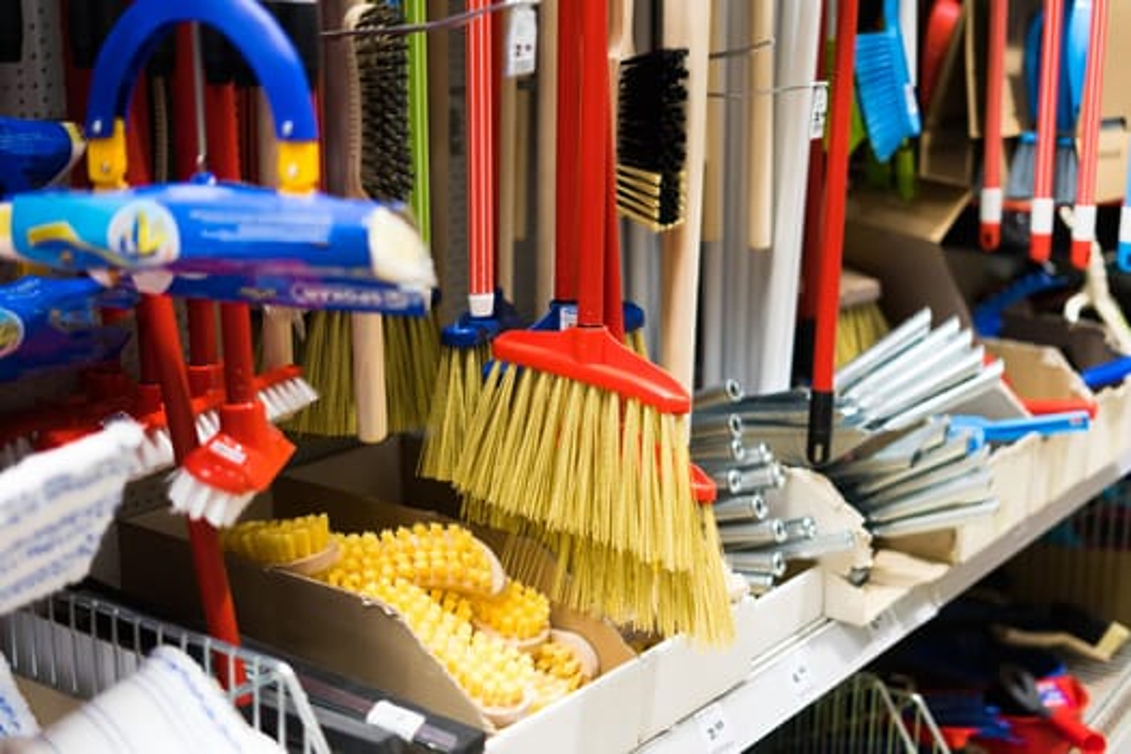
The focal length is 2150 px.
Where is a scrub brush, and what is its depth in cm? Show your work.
Location: (462, 651)
Edge pixels: (378, 580), (528, 707)
Span in the image = √((528 - 378)² + (707 - 580)²) = 197 px
Physical span ≈ 16.9 cm
Distance from the camera = focal length · physical span / span in the image = 2150 · 16.9 / 197 = 184.4 cm
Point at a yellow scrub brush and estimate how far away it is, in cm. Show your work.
Location: (285, 543)
Edge pixels: (222, 537), (339, 550)
Span in the image = √((339 - 222)² + (550 - 537)²) = 118 px
Physical span ≈ 10.4 cm
Distance from the camera = focal length · physical span / span in the image = 2150 · 10.4 / 118 = 189.5 cm
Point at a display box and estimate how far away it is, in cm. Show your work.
Location: (360, 619)
Edge pixels: (119, 524), (636, 727)
Span in the image = √((636 - 119)² + (727 - 524)²) = 555 px
Physical span ≈ 48.3 cm
Distance from the camera = focal length · physical span / span in the image = 2150 · 48.3 / 555 = 187.1 cm
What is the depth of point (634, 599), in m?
1.916
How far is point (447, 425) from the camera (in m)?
2.027
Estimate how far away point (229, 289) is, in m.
1.465
